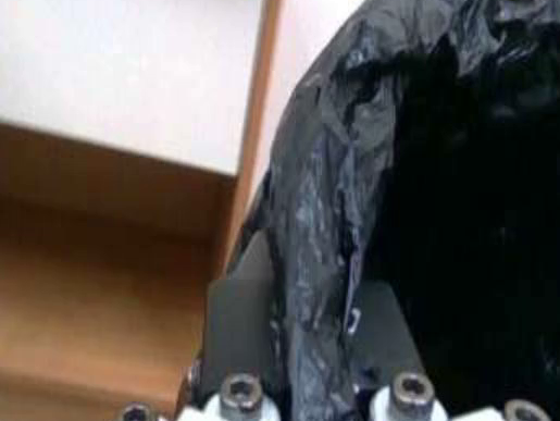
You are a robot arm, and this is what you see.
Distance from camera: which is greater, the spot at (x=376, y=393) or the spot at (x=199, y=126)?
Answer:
The spot at (x=199, y=126)
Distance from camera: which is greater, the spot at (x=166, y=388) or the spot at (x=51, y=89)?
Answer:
The spot at (x=166, y=388)
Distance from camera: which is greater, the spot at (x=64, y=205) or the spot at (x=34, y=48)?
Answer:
The spot at (x=64, y=205)
